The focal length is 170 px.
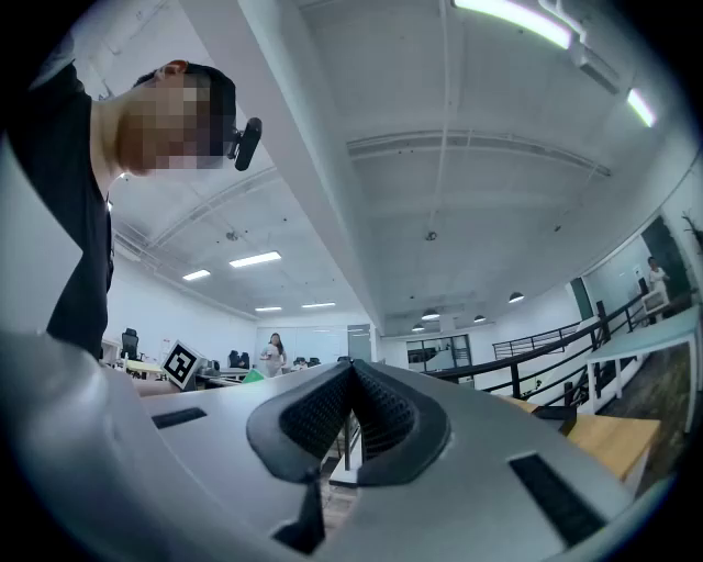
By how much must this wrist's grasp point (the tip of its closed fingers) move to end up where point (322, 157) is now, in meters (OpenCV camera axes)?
(-0.202, -0.920, 0.903)

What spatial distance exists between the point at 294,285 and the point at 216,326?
373.1 centimetres

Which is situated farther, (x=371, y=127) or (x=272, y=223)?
(x=272, y=223)

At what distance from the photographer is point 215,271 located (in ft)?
15.313

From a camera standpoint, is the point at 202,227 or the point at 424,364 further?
the point at 424,364

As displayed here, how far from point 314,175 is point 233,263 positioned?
3.053 m

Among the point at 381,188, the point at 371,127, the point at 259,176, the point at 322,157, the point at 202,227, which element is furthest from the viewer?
the point at 202,227

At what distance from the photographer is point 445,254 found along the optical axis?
4040 millimetres

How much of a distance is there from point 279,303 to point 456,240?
686.5 cm

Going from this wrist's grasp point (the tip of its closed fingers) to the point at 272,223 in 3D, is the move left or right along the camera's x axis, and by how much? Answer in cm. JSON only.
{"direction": "left", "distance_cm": 162.0}

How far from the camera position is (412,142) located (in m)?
1.670

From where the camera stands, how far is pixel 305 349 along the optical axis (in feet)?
19.943

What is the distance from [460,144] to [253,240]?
4349 millimetres

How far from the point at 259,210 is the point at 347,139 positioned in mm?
2094

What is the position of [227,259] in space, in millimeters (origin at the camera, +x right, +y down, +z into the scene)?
(-3583, -587, 4133)

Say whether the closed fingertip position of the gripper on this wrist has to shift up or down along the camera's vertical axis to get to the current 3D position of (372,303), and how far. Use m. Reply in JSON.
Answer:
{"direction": "down", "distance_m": 0.430}

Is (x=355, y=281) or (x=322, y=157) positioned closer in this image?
(x=322, y=157)

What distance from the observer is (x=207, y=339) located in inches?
193.13

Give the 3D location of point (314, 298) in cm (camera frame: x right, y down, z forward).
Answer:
(-151.2, 73.9, 662.1)

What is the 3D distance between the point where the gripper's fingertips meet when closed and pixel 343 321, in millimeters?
6507

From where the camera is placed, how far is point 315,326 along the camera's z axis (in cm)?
645.1

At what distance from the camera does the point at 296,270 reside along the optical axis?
191.70 inches

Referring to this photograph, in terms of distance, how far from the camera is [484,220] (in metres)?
2.908

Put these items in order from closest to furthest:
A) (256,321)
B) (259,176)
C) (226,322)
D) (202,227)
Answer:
(259,176) → (202,227) → (226,322) → (256,321)

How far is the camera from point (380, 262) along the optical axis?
4.433m

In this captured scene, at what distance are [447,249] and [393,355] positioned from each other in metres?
4.990

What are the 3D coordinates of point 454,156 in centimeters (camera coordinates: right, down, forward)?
(150.3, -181.8, 187.5)
